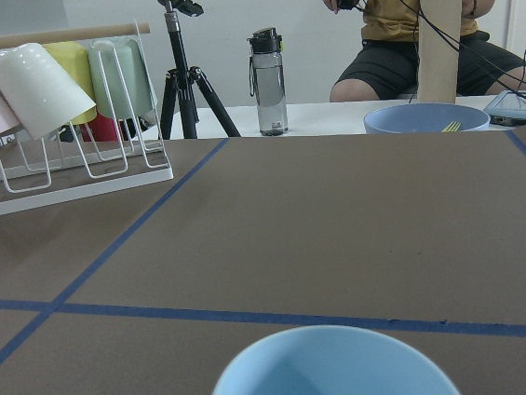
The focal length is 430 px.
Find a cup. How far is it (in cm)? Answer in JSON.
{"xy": [44, 97], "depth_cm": 43.7}
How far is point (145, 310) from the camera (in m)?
0.298
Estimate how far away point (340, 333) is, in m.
0.191
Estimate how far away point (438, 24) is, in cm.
108.6
